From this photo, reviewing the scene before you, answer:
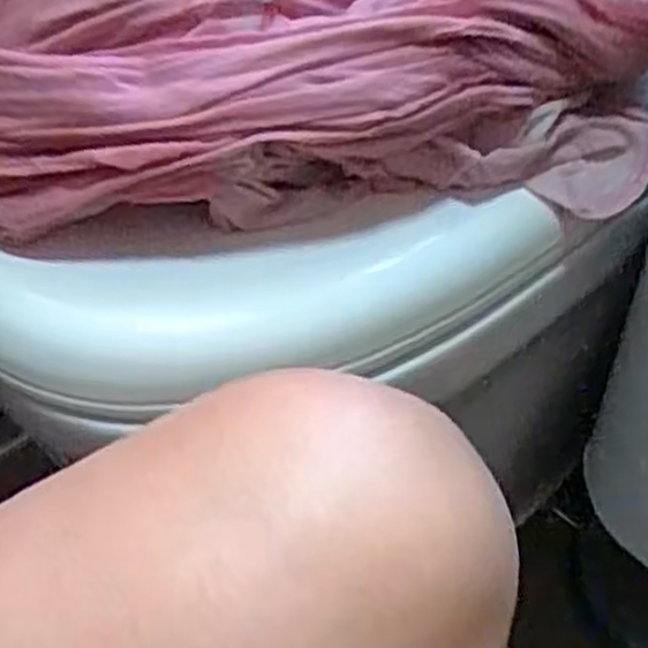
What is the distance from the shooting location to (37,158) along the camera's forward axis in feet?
1.342

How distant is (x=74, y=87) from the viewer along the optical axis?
1.312 ft

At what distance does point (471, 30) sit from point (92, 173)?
0.178m

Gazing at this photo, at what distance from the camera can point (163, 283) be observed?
1.419ft

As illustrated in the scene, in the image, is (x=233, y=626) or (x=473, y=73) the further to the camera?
(x=473, y=73)

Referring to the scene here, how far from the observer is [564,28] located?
17.19 inches

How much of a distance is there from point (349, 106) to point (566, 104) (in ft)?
0.434

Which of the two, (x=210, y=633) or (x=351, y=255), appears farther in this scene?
(x=351, y=255)

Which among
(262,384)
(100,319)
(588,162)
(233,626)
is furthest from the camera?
(588,162)

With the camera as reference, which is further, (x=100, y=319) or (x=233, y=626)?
(x=100, y=319)

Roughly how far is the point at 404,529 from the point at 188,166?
19.3 cm

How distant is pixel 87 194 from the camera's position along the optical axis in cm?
41.1

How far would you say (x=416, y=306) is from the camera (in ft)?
1.444

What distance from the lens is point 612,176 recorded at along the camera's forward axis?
1.614 ft

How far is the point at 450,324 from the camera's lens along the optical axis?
464mm

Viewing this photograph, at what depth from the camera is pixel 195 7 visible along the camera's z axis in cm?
38.8

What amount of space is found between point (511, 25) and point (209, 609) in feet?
0.958

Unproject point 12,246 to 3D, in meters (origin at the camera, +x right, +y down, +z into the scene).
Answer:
(-0.157, -0.039, 0.457)

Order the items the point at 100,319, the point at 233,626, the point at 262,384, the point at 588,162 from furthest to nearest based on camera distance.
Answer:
1. the point at 588,162
2. the point at 100,319
3. the point at 262,384
4. the point at 233,626

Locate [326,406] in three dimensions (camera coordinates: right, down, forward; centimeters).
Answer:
(0.1, 2.7, 29.9)

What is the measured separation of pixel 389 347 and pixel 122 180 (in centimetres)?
14.8

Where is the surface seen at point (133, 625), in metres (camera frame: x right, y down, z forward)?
(-0.057, 0.090, 0.267)

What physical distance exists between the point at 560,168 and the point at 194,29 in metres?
0.202
